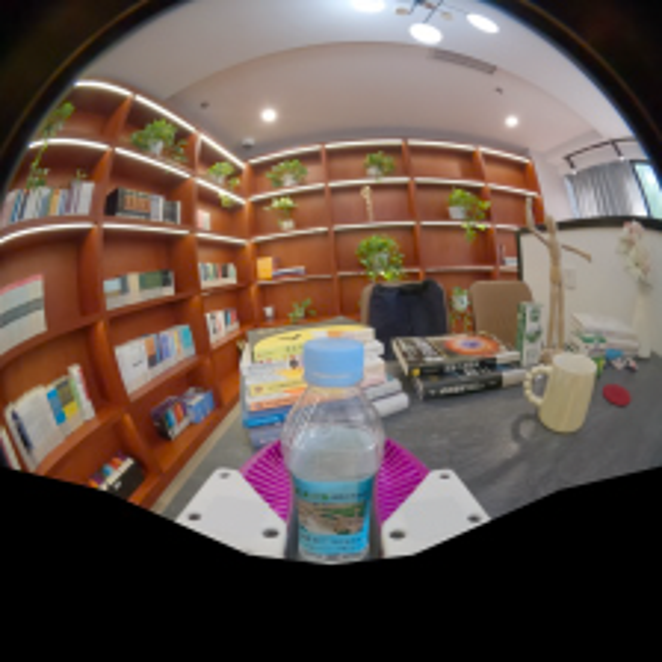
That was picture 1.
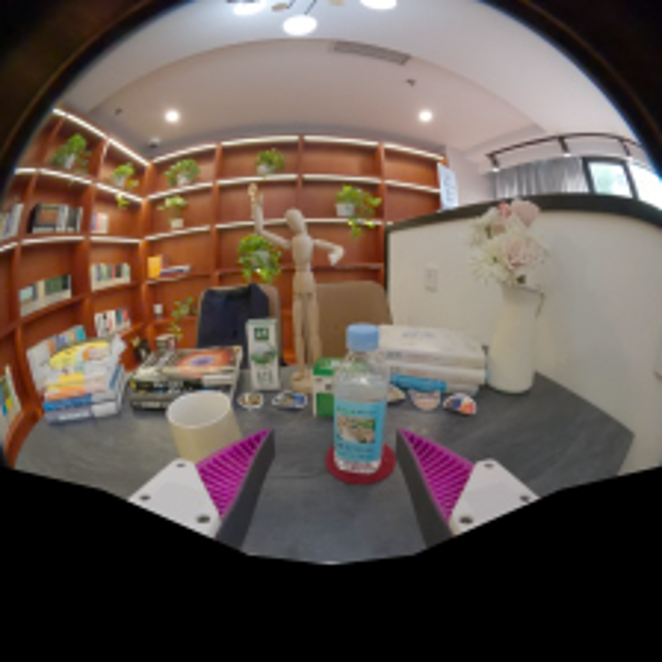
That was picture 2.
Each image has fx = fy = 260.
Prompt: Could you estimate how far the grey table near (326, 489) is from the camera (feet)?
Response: around 0.8ft

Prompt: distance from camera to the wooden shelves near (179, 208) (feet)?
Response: around 6.6ft

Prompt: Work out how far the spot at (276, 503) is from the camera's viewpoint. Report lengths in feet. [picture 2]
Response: around 0.7ft

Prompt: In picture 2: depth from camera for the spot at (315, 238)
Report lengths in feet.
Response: around 7.9ft

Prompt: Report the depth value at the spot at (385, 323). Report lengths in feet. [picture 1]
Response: around 3.4ft

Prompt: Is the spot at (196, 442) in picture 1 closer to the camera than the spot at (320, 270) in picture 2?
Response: yes

